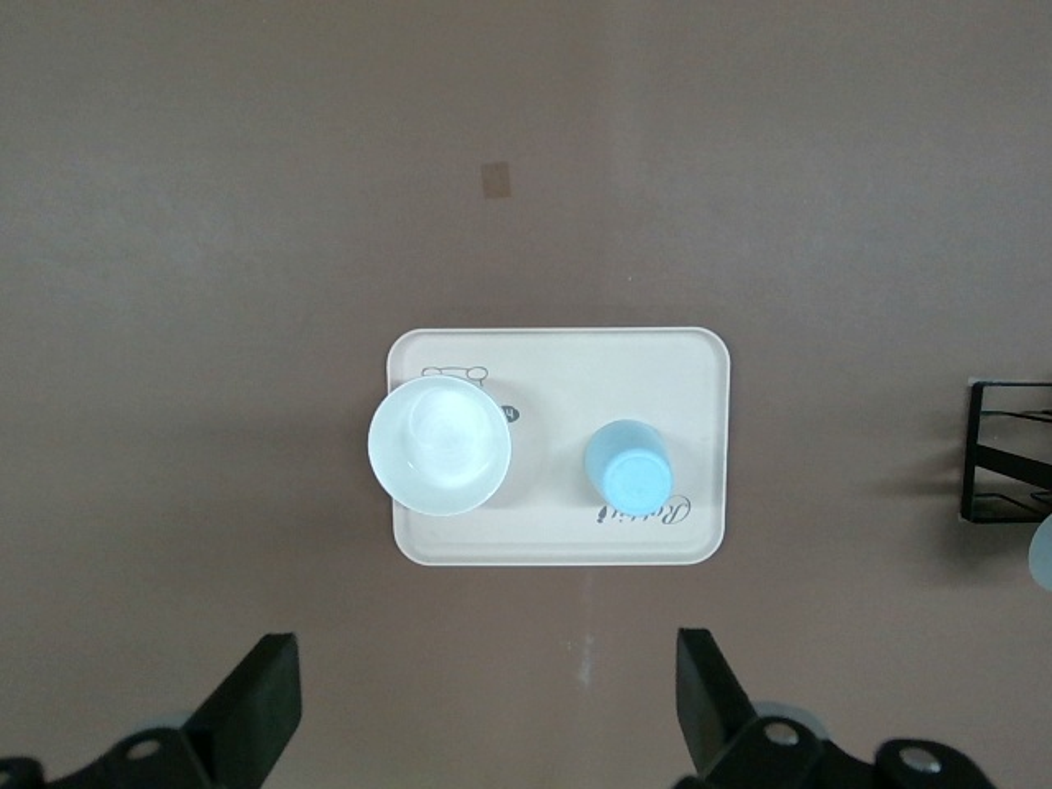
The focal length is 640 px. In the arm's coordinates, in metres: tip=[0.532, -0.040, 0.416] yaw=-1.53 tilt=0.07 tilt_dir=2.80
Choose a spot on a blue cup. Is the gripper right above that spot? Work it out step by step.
Blue cup: pixel (628, 467)
Spot straight below the gripper: (532, 398)
Gap right in the picture ≈ 0.076 m
Gap up in the picture ≈ -0.044 m
Picture right, in the arm's axes = (cos(yaw), sin(yaw)) = (cos(-1.53), sin(-1.53)) = (0.041, -0.999)
Picture up, in the arm's axes = (-sin(yaw), cos(yaw)) = (0.999, 0.041)
Move = gap right * picture right + gap up * picture up = 0.076 * (0.041, -0.999) + (-0.044) * (0.999, 0.041) = (-0.041, -0.078) m
New position = tip + move = (0.532, -0.040) + (-0.041, -0.078) = (0.491, -0.118) m
Length of the move = sqrt((-0.041)^2 + (-0.078)^2) = 0.088 m
Lined up (within 0.02 m)? 0.088 >= 0.02, so no
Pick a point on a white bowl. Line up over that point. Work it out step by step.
White bowl: pixel (439, 447)
Spot straight below the gripper: (532, 398)
Gap right in the picture ≈ -0.084 m
Gap up in the picture ≈ -0.042 m
Picture right, in the arm's axes = (cos(yaw), sin(yaw)) = (cos(-1.53), sin(-1.53)) = (0.041, -0.999)
Picture up, in the arm's axes = (-sin(yaw), cos(yaw)) = (0.999, 0.041)
Move = gap right * picture right + gap up * picture up = -0.084 * (0.041, -0.999) + (-0.042) * (0.999, 0.041) = (-0.045, 0.082) m
New position = tip + move = (0.532, -0.040) + (-0.045, 0.082) = (0.487, 0.042) m
Length of the move = sqrt((-0.045)^2 + 0.082^2) = 0.094 m
Lined up before moving (within 0.02 m)? 0.094 >= 0.02, so no
